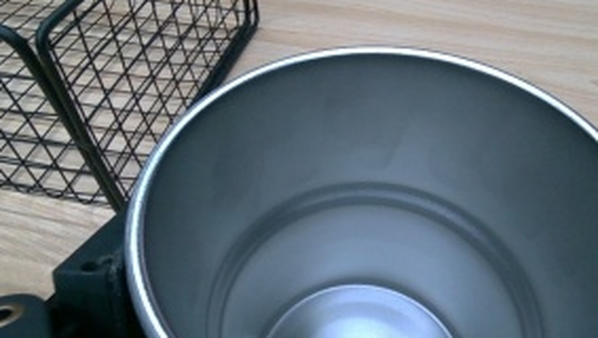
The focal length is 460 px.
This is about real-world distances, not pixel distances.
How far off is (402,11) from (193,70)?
0.414 feet

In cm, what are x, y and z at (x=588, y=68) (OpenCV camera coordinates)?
(14.8, -5.1, 22.7)

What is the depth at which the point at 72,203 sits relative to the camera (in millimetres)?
182

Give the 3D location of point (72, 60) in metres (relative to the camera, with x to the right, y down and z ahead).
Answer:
(-0.116, -0.056, 0.247)

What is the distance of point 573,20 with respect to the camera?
258mm

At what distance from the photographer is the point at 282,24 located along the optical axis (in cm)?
26.6

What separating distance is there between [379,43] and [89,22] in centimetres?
16.4

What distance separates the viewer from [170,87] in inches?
9.01

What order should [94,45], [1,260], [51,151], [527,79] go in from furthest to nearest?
[94,45], [527,79], [51,151], [1,260]

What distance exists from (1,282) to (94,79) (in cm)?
11.0

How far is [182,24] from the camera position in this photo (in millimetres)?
269

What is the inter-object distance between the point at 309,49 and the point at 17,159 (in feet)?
0.47

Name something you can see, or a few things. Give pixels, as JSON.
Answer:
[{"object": "steel cup", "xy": [398, 248]}]

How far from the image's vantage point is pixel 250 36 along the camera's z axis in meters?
0.26

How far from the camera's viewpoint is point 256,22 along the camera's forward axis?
0.26 meters

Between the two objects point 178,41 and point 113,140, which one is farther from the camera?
point 178,41

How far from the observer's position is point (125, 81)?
234mm

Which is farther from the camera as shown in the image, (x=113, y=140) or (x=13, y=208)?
(x=113, y=140)
